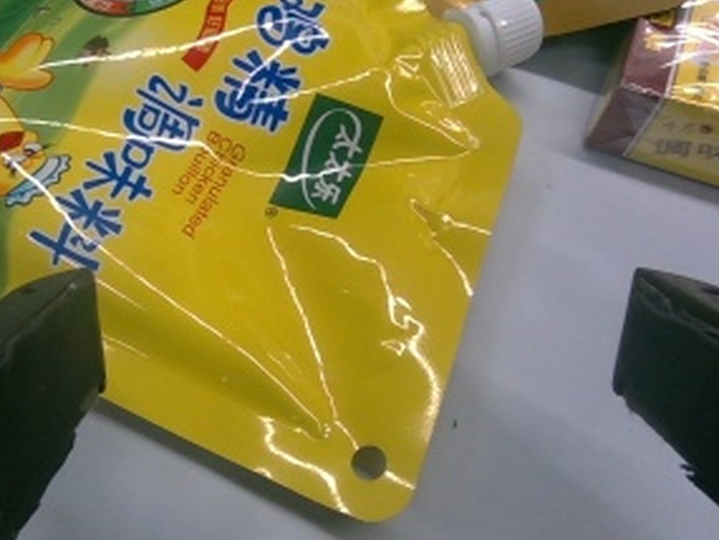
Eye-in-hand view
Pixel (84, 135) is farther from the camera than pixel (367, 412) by 2.2 centimetres.
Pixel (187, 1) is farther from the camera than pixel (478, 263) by 2.3 centimetres.
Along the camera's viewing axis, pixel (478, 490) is 12.1 centimetres out.
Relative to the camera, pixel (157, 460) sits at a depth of 12.0 centimetres.
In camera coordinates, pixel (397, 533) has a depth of 11.6 centimetres.
